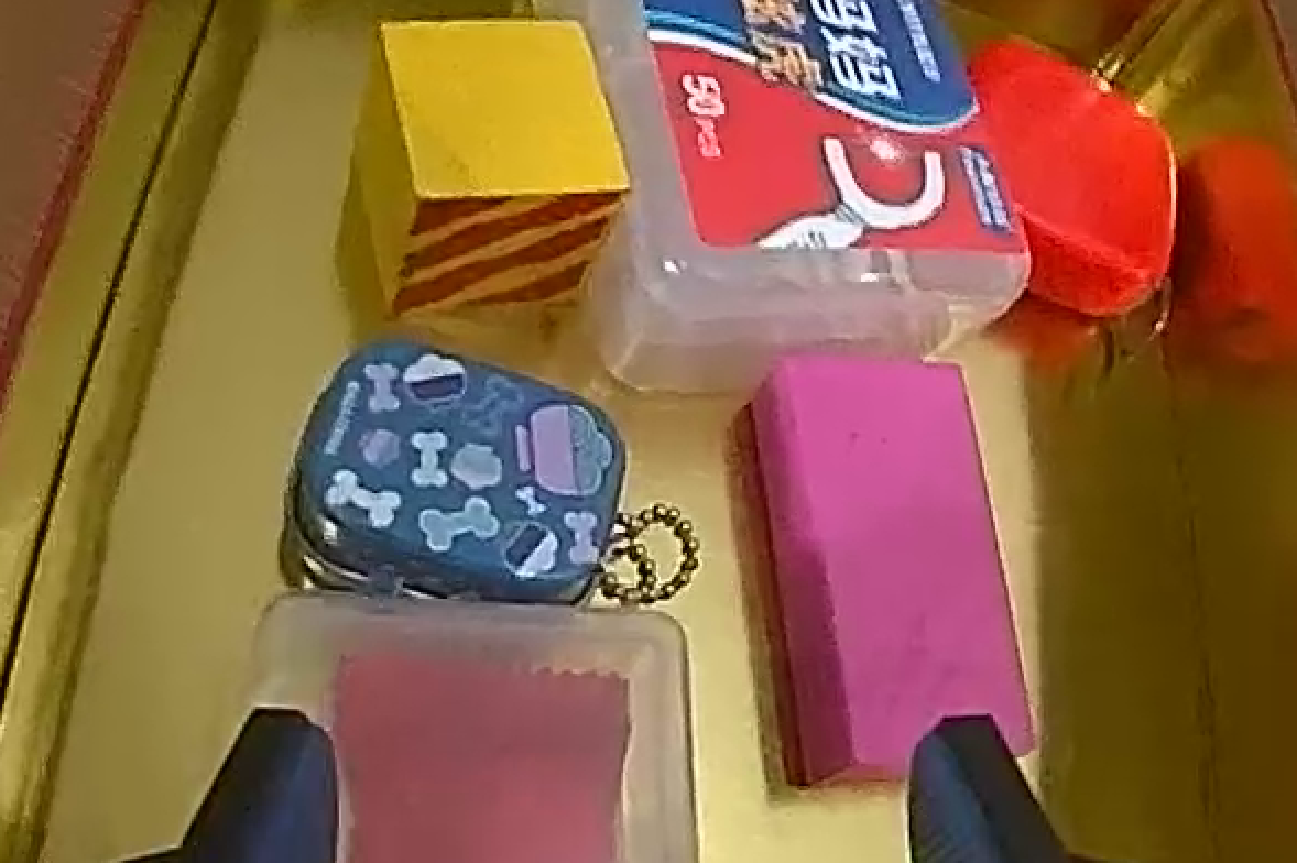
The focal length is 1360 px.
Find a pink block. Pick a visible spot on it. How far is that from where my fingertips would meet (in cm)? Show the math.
Where the fingertips would meet: pixel (615, 712), depth ≈ 13.1 cm
Pink block: pixel (886, 566), depth ≈ 18.8 cm
Forward = object depth - fingertip depth = 18.8 - 13.1 = 5.7 cm
Right of the fingertips ≈ 3.8 cm
Down from the fingertips ≈ -0.6 cm
Distance = √(forward² + right² + down²) = √(5.7² + 3.8² + (-0.6)²) = 6.9 cm
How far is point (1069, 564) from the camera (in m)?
0.214
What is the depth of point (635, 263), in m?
0.185
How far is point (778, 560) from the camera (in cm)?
19.5
